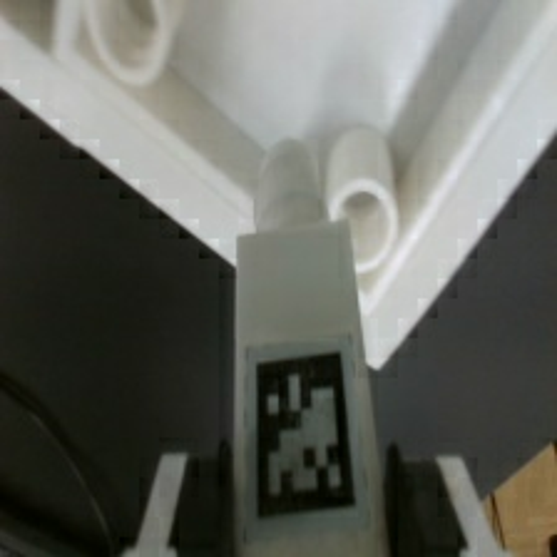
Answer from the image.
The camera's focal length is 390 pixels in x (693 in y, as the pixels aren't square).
Tell me the distance from the camera to the point at 160,376.
0.294 m
Looking at this photo, what's the depth of the point at 329,113?
0.194 m
Range to the point at 18,369?
0.305 m
depth of the point at 540,70
0.149 m
For this photo, is the point at 463,68 or the point at 167,436 closer to the camera?
The point at 463,68
depth from camera for the point at 36,292
0.267 m
